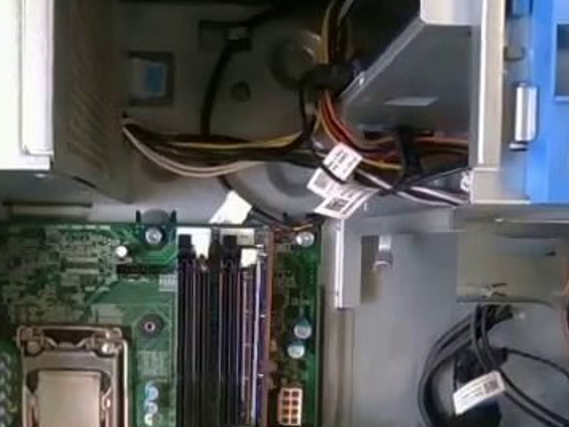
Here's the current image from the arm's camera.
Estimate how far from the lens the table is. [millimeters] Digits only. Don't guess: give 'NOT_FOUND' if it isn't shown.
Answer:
NOT_FOUND
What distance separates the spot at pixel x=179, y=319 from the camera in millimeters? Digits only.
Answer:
292
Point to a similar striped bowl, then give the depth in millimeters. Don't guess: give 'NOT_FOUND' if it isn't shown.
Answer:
NOT_FOUND
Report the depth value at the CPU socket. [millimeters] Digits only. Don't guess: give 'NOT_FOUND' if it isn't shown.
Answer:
286
